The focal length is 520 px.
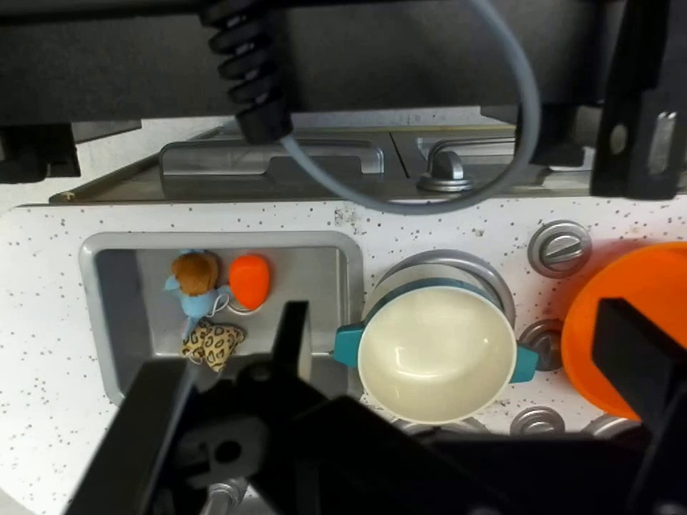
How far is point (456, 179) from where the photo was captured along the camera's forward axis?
0.47 m

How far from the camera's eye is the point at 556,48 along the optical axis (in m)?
0.19

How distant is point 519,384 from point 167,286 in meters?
0.36

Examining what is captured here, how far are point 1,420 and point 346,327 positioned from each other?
0.39m

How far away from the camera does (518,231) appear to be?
1.499 feet

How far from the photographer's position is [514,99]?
0.20 meters

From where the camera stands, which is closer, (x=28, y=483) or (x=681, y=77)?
(x=681, y=77)

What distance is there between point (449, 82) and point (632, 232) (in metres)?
0.34

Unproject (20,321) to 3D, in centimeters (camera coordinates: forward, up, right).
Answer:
(50.6, -6.0, -30.3)

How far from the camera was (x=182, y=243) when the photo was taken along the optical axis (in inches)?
18.38

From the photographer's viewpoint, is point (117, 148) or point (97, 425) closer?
point (97, 425)

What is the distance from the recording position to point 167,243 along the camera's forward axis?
467mm

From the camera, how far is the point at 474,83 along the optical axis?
194mm

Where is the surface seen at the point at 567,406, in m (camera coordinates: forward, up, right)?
(0.518, -0.150, 0.225)

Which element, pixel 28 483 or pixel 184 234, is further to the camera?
pixel 28 483

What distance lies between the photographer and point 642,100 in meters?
0.15

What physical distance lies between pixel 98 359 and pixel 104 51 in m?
0.39
